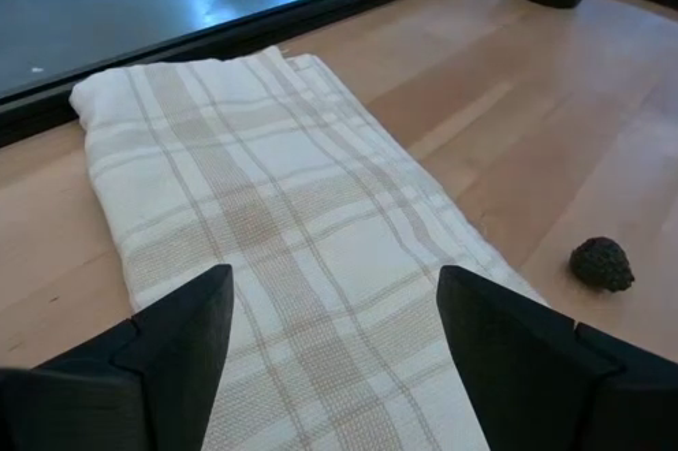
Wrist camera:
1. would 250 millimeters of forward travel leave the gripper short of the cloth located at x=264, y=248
No
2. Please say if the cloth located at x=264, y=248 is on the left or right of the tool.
Left
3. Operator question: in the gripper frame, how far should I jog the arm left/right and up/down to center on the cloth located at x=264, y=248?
Left: 25 millimeters, down: 36 millimeters
